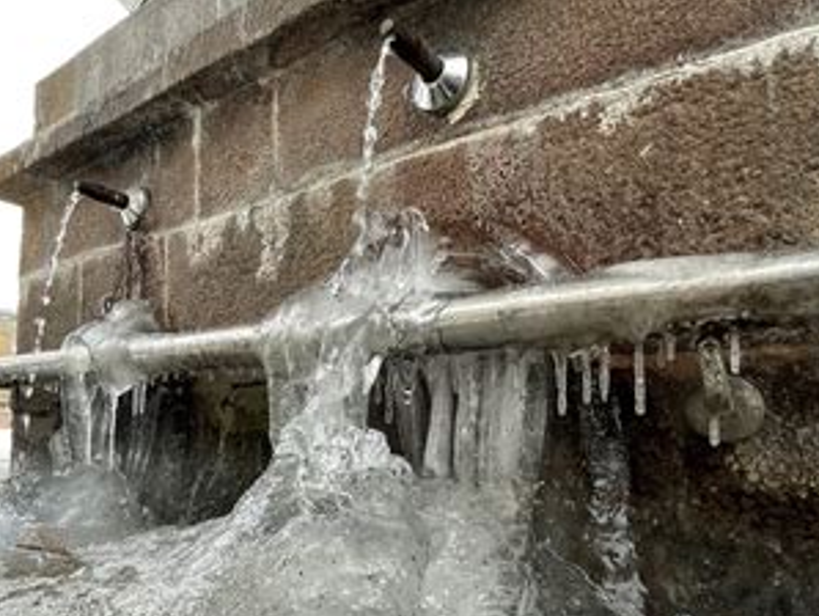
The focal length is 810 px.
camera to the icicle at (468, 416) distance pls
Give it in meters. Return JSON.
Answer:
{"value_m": 1.29}
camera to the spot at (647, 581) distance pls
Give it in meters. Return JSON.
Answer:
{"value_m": 1.17}
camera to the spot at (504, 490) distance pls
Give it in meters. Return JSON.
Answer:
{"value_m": 1.23}
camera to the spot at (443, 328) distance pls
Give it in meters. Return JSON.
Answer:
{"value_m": 1.14}
